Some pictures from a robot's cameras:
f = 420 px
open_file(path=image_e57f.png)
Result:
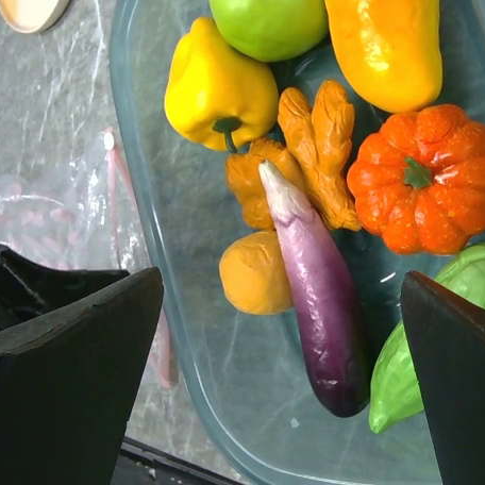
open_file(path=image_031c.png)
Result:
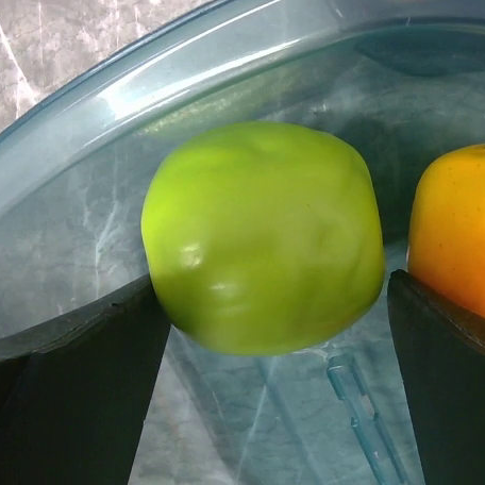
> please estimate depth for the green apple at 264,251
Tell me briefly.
Looks like 10.6 cm.
